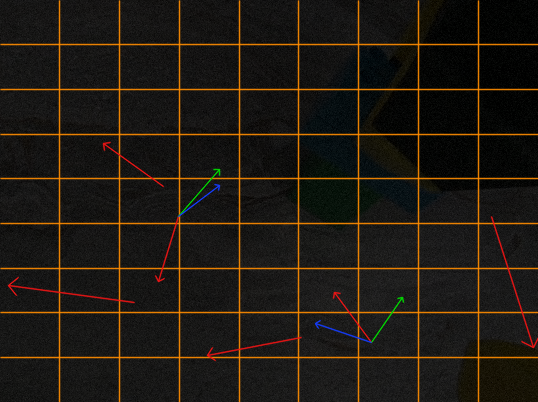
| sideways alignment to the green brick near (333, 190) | 55 millimeters to the right. |
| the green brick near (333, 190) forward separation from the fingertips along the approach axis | 150 millimeters. |
